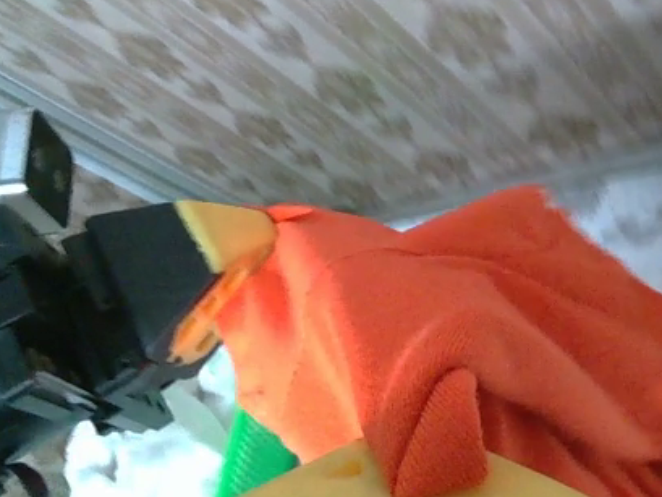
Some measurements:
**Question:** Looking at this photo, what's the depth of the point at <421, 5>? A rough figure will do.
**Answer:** 0.45 m

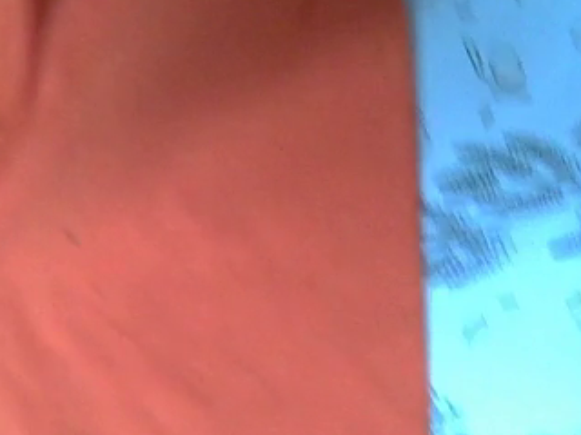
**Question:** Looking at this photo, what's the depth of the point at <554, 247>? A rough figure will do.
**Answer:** 0.14 m

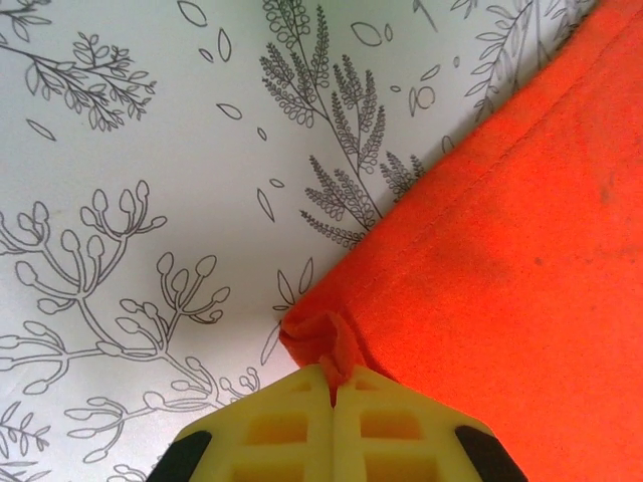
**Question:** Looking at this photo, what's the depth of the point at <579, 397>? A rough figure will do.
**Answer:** 0.16 m

